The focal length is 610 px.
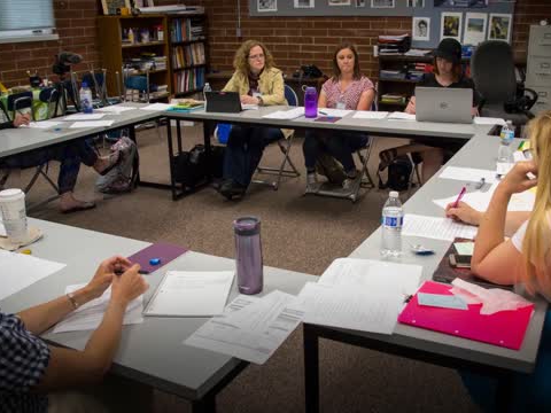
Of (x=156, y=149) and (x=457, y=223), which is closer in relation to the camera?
(x=457, y=223)

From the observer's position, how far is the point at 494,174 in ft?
9.14

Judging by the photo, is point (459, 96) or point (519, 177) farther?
point (459, 96)

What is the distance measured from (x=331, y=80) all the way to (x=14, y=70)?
313cm

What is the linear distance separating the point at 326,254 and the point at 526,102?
286cm

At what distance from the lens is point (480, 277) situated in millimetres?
1649

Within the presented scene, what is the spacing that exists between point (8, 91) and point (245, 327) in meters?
4.84

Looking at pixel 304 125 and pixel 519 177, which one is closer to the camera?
pixel 519 177

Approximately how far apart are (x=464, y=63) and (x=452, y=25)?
1.47 feet

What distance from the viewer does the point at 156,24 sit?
7215mm

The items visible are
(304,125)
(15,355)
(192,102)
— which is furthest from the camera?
(192,102)

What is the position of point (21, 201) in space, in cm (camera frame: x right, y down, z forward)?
(-83, -2, 203)

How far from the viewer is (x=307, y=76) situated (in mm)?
6838

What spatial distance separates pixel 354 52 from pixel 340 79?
26cm

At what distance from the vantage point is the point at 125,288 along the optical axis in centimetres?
155

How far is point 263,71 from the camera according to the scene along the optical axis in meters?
4.90

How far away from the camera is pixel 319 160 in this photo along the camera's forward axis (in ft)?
15.3

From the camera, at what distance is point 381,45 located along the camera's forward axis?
656cm

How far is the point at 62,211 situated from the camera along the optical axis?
4.51m

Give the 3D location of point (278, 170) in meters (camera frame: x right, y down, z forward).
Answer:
(0.03, -0.33, 5.49)

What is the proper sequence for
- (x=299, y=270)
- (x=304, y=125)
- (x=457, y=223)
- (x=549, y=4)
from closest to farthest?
1. (x=457, y=223)
2. (x=299, y=270)
3. (x=304, y=125)
4. (x=549, y=4)

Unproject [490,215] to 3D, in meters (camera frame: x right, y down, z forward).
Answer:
(0.60, 0.02, 1.67)

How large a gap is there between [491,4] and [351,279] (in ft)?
17.6
